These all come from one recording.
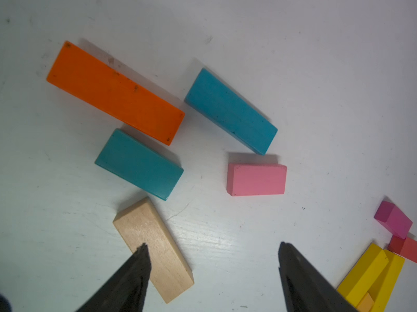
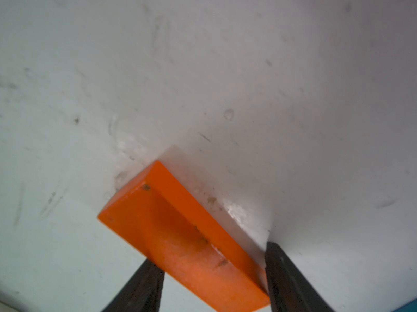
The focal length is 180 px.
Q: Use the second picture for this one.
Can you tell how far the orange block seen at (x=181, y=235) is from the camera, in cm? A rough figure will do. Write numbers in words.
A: seven centimetres
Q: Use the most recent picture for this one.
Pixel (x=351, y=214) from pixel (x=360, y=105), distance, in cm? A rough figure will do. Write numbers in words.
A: five centimetres
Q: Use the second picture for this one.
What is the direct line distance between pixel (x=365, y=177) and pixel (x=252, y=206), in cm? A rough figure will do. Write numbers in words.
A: five centimetres
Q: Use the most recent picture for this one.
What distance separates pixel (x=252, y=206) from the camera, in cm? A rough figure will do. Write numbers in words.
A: eight centimetres
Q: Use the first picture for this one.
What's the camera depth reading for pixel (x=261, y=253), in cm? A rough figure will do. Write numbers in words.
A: twenty centimetres
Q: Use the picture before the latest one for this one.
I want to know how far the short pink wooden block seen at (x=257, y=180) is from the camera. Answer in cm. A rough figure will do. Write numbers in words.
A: seventeen centimetres
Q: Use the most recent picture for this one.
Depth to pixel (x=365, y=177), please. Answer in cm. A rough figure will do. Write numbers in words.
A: seven centimetres
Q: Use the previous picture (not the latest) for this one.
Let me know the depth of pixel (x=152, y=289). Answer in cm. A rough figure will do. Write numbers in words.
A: seventeen centimetres
